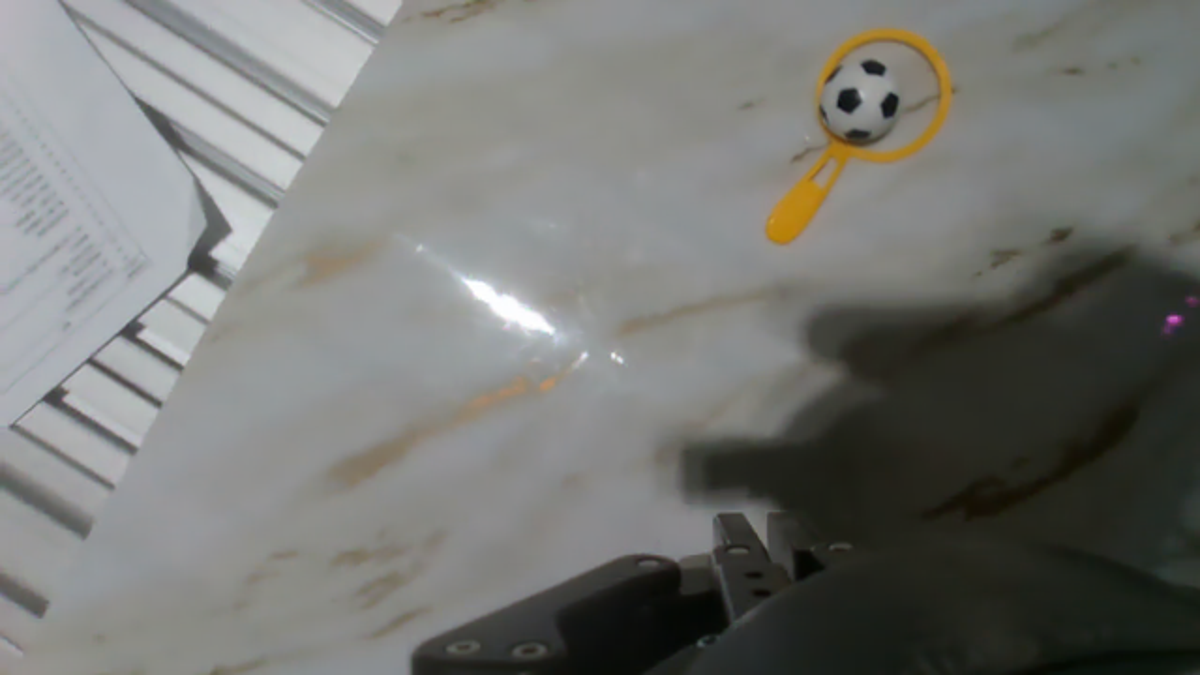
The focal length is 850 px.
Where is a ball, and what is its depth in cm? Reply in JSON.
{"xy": [859, 100], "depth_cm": 36.0}
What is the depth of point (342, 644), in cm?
40.4
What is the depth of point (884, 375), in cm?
39.4
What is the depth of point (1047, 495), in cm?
39.4
